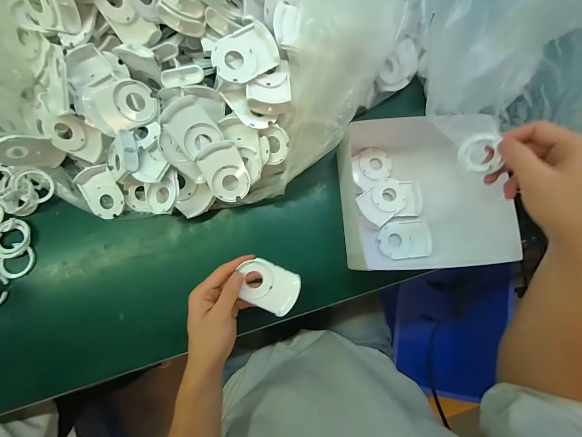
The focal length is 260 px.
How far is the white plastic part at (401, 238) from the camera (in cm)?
41.1
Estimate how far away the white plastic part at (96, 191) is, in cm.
40.8
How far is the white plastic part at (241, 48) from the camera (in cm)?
32.4
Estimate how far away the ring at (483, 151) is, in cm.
28.2
